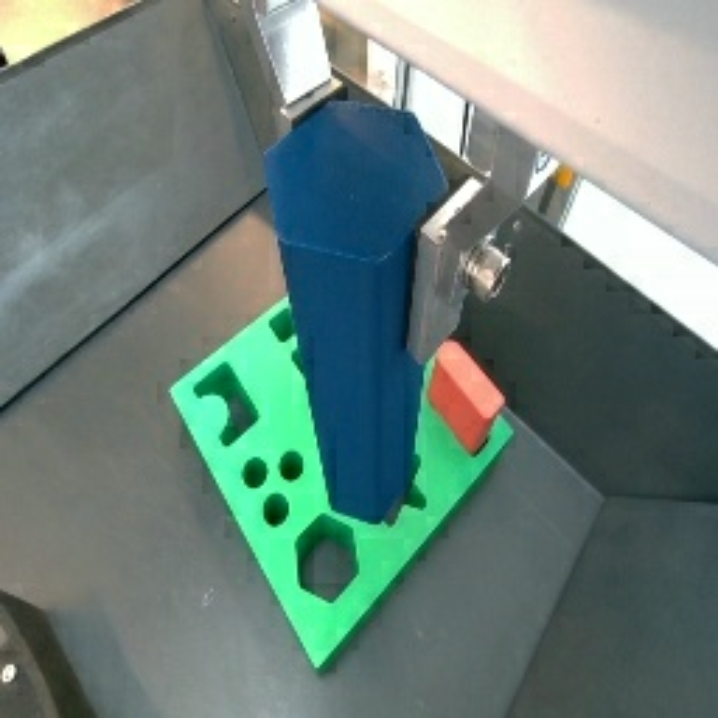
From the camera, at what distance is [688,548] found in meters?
0.342

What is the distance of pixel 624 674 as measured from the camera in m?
0.312

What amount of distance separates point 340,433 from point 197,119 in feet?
1.607

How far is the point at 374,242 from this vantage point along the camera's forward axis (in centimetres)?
11.0

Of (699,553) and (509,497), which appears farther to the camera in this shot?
(509,497)

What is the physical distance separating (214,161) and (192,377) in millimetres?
249

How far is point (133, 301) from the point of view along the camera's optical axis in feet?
1.673

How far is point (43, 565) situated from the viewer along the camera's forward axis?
0.385 m

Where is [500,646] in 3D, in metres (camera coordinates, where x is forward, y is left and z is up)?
(0.369, -0.127, -0.184)

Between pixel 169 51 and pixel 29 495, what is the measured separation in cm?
40.3

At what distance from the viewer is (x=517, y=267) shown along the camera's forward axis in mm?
403

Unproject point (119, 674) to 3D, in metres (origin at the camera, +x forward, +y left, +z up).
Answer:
(0.352, 0.188, -0.193)

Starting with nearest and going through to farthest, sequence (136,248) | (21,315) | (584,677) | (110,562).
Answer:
1. (584,677)
2. (110,562)
3. (21,315)
4. (136,248)

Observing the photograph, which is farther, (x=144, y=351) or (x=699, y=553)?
(x=144, y=351)

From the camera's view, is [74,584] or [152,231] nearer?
[74,584]

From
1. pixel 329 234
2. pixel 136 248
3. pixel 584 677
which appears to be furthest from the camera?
pixel 136 248

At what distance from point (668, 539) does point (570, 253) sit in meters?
0.194

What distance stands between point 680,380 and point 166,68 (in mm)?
585

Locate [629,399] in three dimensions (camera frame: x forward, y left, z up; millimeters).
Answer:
(375, -241, -27)

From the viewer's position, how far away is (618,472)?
1.337ft

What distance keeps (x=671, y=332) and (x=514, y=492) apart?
170mm

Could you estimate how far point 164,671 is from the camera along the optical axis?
0.354 meters

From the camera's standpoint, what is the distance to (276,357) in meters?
0.425
